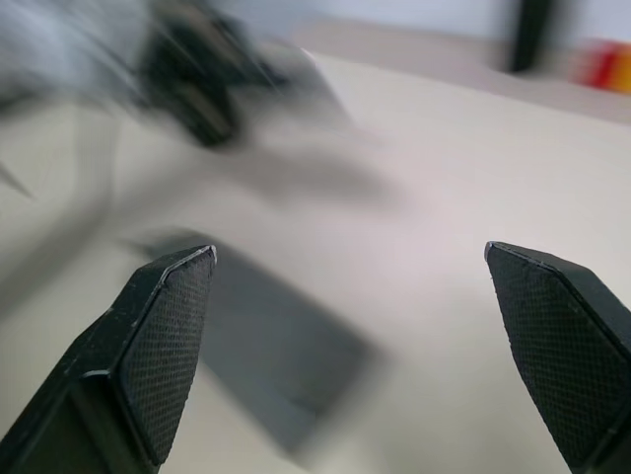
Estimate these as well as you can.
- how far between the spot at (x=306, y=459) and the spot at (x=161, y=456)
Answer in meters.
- 0.130m.
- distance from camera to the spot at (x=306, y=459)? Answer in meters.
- 0.178m.
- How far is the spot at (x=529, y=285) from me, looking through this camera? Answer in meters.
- 0.081m.
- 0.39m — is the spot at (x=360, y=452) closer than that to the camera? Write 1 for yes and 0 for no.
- 1
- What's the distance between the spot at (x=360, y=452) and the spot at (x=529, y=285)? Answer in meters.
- 0.130m.
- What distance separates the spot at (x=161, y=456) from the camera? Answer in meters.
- 0.068m.
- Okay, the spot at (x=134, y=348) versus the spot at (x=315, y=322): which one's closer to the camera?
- The spot at (x=134, y=348).
